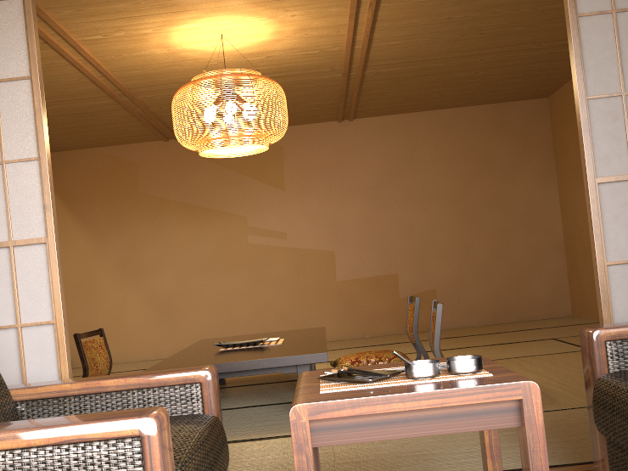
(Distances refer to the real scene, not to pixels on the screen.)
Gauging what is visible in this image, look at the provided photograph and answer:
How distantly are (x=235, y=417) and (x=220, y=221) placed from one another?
4.51 metres

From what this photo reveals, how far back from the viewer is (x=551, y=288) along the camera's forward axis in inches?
336

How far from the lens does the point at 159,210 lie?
864 cm

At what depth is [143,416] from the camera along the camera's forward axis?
1.49 m

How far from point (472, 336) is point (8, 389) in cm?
586

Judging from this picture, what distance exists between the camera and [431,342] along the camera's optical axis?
179 inches

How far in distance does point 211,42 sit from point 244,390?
250 centimetres

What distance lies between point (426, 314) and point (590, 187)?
5.99 m

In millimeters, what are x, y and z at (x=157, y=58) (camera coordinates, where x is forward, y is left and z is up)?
(5654, 1169, 1316)

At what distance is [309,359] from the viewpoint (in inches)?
157

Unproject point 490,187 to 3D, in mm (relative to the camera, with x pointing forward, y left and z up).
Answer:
(8613, -2001, 548)

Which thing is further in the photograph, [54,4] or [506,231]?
[506,231]

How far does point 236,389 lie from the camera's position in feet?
17.8

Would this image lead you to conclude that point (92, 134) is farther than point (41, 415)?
Yes

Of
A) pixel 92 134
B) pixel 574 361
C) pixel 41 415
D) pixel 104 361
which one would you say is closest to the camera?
pixel 41 415

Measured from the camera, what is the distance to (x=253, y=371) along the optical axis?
13.5 feet

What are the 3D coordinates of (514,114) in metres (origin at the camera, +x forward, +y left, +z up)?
(8.65, -2.28, 1.38)

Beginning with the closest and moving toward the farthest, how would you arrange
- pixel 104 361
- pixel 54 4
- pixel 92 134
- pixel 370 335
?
pixel 54 4 → pixel 104 361 → pixel 92 134 → pixel 370 335

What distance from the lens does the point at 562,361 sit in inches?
203

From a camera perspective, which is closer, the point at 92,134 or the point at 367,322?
the point at 92,134

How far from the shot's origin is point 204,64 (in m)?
5.94

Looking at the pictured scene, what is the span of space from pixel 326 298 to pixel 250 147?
132 inches

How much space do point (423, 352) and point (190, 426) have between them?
11.4 feet
